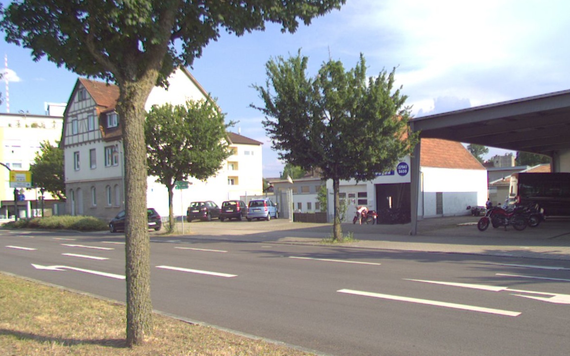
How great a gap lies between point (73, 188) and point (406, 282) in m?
39.8

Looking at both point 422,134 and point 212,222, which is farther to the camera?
point 212,222

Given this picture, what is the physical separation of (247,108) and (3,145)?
6219 centimetres

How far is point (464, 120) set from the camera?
18.8 metres

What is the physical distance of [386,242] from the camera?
18.5 meters

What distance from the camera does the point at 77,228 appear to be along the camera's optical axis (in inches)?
1357

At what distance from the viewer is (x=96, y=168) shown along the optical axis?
40296 millimetres

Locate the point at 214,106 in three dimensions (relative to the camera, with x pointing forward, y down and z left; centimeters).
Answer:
(2765, -381, 384)

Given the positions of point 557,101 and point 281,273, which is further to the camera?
point 557,101

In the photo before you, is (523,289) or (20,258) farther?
(20,258)

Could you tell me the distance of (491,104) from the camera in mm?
17815

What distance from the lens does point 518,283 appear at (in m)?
8.62

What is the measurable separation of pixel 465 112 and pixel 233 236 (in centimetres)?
1258

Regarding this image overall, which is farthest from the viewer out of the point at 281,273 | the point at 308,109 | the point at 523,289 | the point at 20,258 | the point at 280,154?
the point at 280,154

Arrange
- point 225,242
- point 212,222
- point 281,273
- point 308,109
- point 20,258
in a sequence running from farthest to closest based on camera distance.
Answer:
point 212,222 > point 225,242 > point 308,109 > point 20,258 > point 281,273

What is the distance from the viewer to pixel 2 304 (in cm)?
714

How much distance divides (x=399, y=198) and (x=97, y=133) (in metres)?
24.2

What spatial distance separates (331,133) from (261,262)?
8.65m

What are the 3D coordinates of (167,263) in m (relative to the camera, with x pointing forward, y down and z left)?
(13.71, 2.32, 3.23)

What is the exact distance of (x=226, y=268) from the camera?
1219 centimetres

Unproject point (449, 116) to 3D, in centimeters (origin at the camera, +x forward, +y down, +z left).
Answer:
(1926, -241, -658)

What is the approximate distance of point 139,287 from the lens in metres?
9.52

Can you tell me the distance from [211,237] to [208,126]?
18.8 feet
